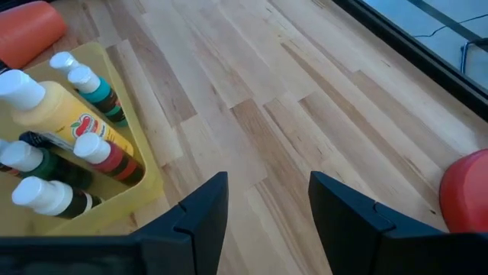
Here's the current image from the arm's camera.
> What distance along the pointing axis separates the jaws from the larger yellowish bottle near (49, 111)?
4.7 in
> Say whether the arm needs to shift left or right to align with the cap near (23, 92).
Left
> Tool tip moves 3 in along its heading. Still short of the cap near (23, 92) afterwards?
Yes
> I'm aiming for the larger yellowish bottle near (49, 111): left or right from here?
Left
